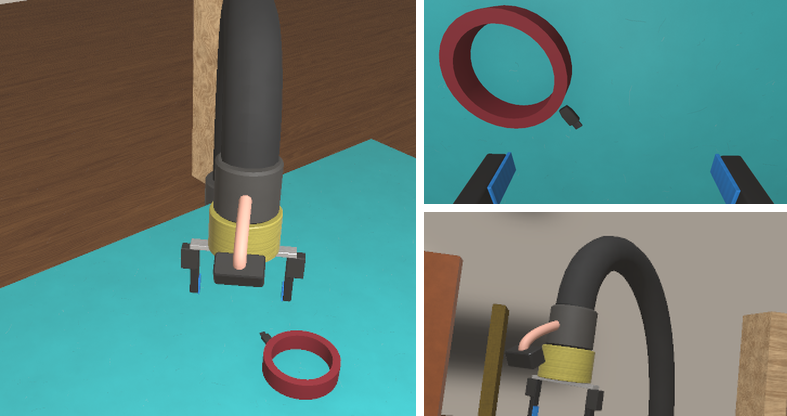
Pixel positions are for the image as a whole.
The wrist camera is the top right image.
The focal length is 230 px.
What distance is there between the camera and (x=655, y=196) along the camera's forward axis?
26.2cm

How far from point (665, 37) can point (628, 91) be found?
55mm

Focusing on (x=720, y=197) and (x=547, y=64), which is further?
(x=720, y=197)

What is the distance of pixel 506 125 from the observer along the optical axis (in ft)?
0.637

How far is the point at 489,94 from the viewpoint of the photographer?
0.205 meters

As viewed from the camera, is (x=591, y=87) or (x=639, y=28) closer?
(x=639, y=28)

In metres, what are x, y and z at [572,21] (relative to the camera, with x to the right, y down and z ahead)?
(-0.026, -0.063, 0.178)

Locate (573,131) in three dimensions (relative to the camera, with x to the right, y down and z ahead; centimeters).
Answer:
(-3.1, 2.9, 22.4)

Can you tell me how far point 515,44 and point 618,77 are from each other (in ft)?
0.292

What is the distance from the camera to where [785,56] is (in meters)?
0.186

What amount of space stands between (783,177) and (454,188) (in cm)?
36.6

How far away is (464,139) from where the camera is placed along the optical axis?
0.760 feet

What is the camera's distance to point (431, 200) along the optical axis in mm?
274

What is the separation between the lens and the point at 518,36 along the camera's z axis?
7.24 inches

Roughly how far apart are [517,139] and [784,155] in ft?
0.887

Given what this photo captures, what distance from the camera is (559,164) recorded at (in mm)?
244

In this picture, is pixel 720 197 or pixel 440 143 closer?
pixel 440 143
